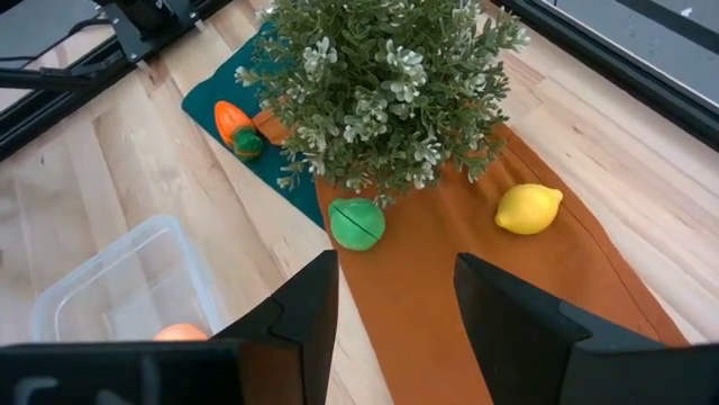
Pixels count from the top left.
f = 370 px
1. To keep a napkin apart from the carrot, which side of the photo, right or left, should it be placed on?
right
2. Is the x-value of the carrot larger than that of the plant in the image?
no
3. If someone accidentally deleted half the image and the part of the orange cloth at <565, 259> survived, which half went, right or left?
left
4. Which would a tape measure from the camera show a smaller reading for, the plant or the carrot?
the plant
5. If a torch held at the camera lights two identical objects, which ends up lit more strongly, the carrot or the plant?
the plant
